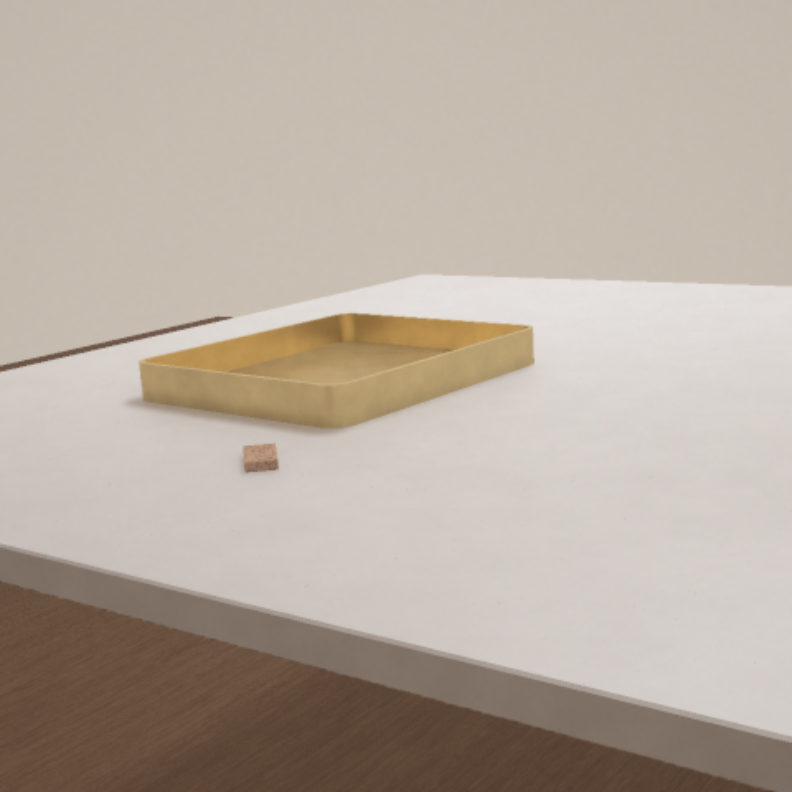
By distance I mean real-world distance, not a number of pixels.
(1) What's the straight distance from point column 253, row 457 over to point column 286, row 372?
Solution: 38 centimeters.
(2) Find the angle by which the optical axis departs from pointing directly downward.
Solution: 77 deg.
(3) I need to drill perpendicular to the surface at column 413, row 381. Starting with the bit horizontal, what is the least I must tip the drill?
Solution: 0 deg.
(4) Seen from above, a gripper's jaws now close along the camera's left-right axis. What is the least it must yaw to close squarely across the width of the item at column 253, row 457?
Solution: 7 deg.
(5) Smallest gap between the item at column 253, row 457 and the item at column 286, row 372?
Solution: 9 centimeters.
